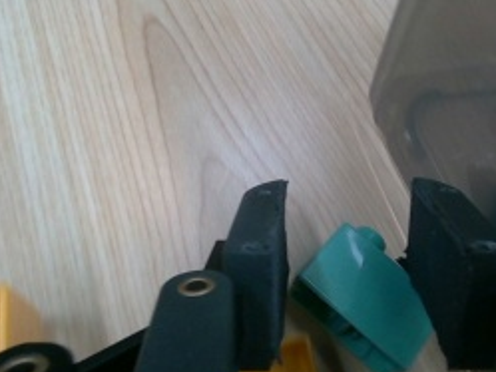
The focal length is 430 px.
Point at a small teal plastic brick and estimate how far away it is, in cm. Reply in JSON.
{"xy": [353, 291], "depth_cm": 8.8}
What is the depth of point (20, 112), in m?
0.12
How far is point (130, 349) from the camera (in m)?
0.06
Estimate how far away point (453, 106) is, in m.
0.14
